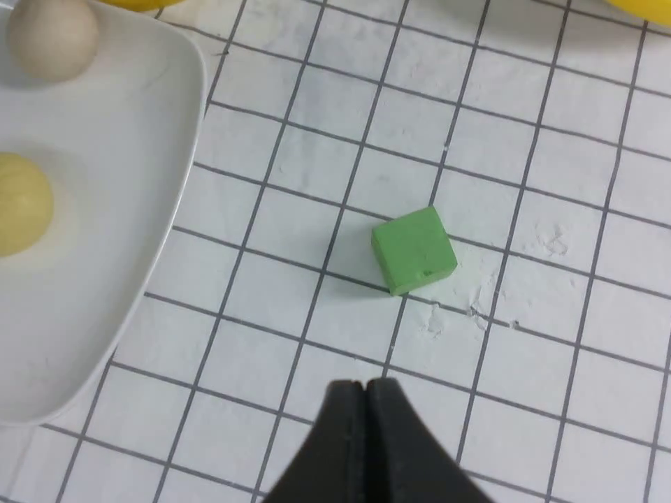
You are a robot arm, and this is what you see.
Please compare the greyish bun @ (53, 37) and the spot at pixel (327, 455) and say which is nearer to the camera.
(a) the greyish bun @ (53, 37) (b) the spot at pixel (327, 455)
b

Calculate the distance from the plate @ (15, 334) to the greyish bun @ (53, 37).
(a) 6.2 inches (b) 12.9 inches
a

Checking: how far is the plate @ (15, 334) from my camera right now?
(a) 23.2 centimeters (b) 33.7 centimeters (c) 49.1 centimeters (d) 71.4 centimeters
b

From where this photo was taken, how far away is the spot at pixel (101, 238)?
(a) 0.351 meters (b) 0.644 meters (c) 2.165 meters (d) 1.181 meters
a

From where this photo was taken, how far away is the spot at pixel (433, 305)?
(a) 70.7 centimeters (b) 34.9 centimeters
b

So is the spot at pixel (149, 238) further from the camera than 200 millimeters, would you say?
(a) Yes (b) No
a

